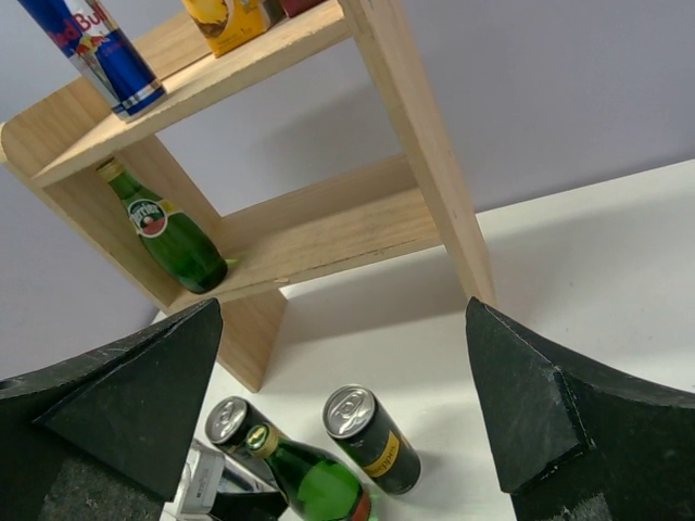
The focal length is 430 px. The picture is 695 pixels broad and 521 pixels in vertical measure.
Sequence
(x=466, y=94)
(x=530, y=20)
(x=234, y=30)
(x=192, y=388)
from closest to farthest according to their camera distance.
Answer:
(x=192, y=388), (x=234, y=30), (x=530, y=20), (x=466, y=94)

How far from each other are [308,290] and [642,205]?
0.561m

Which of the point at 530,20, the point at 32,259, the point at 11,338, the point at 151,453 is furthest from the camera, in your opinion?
the point at 32,259

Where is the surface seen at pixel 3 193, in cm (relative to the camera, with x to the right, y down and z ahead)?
(-65.8, -12.0, 78.7)

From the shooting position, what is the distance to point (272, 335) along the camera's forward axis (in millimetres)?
753

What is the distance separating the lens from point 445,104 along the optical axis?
646 mm

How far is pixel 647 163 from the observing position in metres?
0.656

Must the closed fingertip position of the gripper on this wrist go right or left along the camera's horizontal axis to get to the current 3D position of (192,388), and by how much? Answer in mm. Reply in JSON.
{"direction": "left", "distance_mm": 43}

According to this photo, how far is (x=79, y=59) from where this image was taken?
1.177ft

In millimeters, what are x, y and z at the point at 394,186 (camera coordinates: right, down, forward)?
(47, -89, 527)

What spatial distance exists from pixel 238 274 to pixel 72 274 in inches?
21.54

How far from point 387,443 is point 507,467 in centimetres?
33.1

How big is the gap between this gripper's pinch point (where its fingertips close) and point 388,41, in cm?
27.5

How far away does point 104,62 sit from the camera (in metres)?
0.361

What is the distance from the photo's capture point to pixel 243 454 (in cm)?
46.0

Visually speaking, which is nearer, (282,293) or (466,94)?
(466,94)

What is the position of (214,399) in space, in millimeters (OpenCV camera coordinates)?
(-239, 239, 715)

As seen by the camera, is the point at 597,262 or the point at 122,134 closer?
the point at 122,134

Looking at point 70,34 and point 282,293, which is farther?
point 282,293

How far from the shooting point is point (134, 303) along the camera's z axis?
0.987m

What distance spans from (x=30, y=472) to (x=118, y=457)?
2.4cm

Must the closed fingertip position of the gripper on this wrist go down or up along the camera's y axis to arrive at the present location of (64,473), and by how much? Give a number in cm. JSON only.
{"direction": "down", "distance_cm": 1.8}

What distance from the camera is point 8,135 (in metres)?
0.428

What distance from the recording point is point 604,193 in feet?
2.159

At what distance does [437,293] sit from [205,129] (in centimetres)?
48.8

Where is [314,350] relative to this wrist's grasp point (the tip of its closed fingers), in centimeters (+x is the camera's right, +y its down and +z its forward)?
(-6.3, 13.0, 54.4)

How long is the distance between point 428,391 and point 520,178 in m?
0.389
